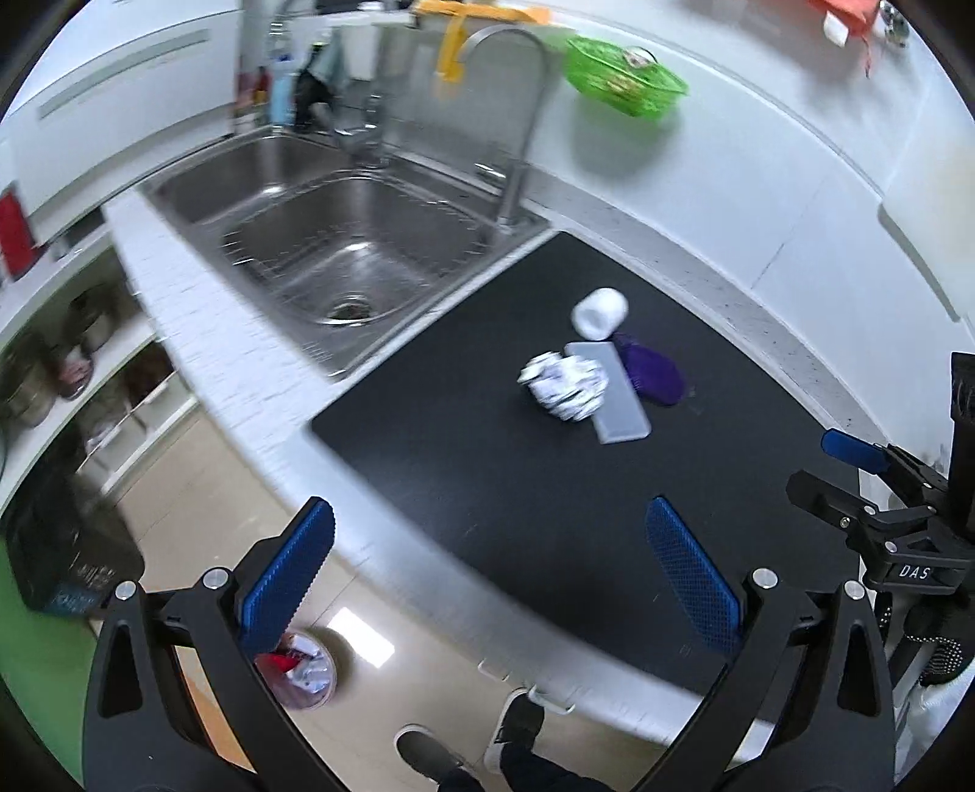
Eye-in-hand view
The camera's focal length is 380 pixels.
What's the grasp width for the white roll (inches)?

1.8 inches

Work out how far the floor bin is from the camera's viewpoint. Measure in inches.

25.4 inches

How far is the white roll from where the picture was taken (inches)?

13.8 inches

